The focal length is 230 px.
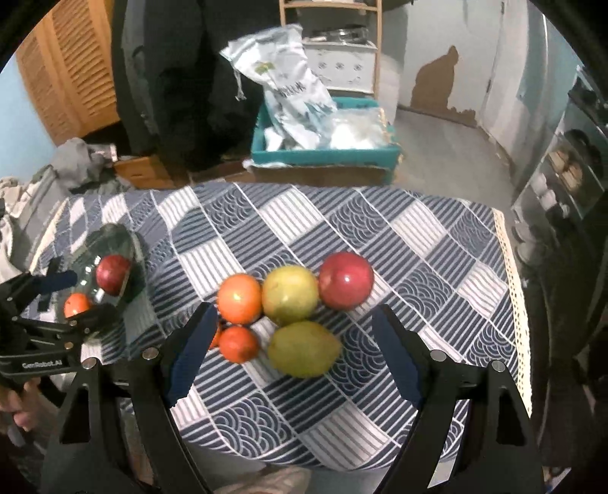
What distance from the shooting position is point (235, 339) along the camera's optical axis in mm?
241

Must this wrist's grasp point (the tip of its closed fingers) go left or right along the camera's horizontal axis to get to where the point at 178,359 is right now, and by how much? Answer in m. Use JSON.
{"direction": "left", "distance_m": 0.043}

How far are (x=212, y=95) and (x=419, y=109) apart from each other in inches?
56.47

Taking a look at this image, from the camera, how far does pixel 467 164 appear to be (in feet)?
3.256

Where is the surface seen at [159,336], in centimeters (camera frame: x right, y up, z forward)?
(-18.3, -12.3, 26.4)

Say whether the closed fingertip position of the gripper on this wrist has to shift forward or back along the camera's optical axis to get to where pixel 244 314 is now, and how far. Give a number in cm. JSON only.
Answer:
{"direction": "forward", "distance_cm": 12.2}

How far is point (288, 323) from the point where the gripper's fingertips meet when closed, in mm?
131

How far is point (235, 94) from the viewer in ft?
1.733

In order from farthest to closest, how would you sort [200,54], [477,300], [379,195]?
[200,54] → [379,195] → [477,300]

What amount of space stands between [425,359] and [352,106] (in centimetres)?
72.9

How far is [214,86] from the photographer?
0.524 metres

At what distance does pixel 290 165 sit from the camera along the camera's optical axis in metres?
0.518

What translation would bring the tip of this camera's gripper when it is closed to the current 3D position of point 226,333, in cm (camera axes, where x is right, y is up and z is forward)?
(-7.8, -6.4, 11.8)

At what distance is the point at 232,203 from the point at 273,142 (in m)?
0.270

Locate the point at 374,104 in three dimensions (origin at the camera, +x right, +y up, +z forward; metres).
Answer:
(0.242, 0.427, 0.586)

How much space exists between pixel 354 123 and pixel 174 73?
46.4cm

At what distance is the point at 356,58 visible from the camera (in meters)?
0.510

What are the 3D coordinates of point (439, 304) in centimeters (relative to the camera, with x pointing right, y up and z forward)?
(20.4, -8.2, 27.7)

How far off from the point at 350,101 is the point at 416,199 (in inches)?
17.49

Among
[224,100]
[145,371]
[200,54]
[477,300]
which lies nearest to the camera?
[145,371]

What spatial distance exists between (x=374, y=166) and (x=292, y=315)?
418mm

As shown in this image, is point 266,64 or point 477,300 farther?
point 266,64

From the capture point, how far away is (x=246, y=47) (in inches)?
14.91

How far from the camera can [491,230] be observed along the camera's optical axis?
0.306 meters

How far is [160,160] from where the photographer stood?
785 millimetres

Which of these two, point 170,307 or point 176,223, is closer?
point 170,307

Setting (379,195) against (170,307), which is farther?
(379,195)
